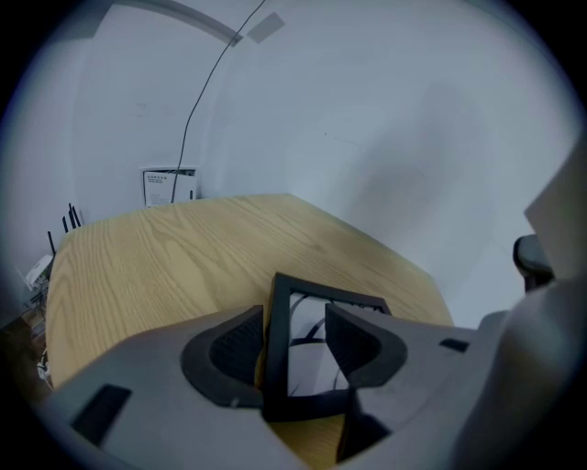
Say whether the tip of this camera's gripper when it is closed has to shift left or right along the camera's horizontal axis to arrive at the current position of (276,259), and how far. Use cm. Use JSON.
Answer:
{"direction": "left", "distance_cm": 3.3}

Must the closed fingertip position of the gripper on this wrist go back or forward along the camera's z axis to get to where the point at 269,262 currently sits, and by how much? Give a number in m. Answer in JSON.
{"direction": "forward", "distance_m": 0.064}

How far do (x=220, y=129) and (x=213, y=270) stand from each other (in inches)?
32.18

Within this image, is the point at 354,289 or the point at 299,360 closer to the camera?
the point at 299,360

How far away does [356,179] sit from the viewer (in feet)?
1.284

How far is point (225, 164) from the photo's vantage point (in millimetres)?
645

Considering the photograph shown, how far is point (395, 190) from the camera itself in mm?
343

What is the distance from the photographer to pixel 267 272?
15.9 cm

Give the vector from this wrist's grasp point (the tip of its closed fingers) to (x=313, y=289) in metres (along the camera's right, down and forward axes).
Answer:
(0.012, 0.007, 0.037)

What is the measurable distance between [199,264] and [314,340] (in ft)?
0.452

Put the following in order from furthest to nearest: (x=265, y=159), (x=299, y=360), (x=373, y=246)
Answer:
(x=265, y=159), (x=373, y=246), (x=299, y=360)

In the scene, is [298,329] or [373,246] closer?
[298,329]

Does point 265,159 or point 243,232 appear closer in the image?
point 243,232

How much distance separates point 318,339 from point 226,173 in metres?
0.797

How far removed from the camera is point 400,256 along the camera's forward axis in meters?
0.372

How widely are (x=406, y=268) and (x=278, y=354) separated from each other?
39.4 cm

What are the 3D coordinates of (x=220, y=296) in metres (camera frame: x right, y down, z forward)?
(-0.069, 0.057, 0.113)

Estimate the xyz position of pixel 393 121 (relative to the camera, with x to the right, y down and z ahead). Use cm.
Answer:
(28.4, -32.9, 28.3)

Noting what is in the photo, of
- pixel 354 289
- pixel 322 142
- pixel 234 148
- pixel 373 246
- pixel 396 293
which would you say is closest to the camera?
pixel 354 289

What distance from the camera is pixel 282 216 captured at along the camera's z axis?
1.021 feet

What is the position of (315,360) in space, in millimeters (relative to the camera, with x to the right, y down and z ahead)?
(18, 106, 93)

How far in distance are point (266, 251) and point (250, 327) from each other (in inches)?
4.87

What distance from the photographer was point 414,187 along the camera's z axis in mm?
314

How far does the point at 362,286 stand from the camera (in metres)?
0.192

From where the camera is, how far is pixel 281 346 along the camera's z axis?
0.088 m

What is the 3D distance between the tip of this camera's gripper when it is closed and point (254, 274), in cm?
6.7

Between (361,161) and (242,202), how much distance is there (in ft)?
1.185
